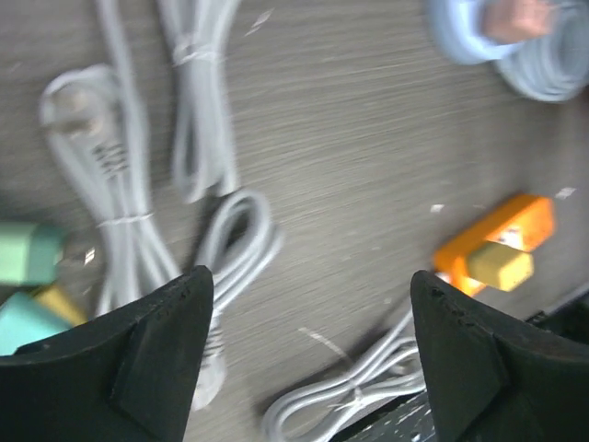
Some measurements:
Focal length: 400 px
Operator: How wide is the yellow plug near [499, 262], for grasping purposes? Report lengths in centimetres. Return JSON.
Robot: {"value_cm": 5.7}
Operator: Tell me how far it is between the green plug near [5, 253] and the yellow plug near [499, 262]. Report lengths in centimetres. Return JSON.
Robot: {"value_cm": 36.7}
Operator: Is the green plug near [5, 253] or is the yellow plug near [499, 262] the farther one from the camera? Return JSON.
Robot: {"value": "yellow plug"}
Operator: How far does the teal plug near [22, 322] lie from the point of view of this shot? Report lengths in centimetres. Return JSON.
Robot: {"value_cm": 20.4}
